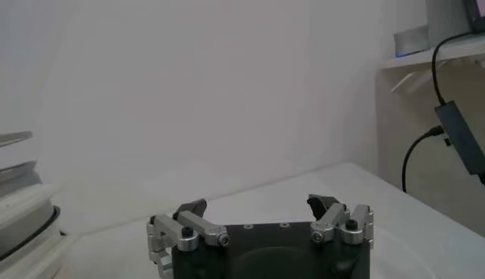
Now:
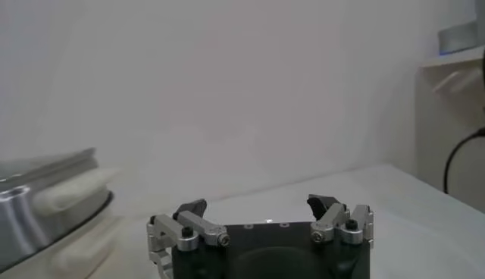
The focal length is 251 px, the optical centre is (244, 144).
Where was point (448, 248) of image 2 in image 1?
[402, 246]
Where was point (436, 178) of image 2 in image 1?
[395, 176]
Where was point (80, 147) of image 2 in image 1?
[30, 155]
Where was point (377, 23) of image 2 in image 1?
[338, 25]
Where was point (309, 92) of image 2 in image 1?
[274, 94]
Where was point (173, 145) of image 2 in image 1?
[136, 151]
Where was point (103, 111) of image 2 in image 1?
[56, 115]
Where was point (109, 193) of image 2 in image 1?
[54, 209]
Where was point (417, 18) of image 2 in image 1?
[375, 22]
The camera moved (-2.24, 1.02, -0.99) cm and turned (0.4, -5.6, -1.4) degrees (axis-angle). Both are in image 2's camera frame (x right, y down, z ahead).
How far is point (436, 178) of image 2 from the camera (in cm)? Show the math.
Match in image 1: (395, 176)
Lens distortion: small
Corrected for the turn = (395, 176) rotated by (-0.4, 5.6, 1.4) degrees = (430, 184)
Shift in x = 430 − 436 = -6 px, too small to triangulate
Depth ≈ 64.1 cm
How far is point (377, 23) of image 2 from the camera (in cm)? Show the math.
Match in image 1: (338, 25)
Lens distortion: small
Corrected for the turn = (338, 25) rotated by (-0.4, 5.6, 1.4) degrees = (370, 25)
Shift in x = 370 − 377 = -7 px, too small to triangulate
Depth ≈ 54.5 cm
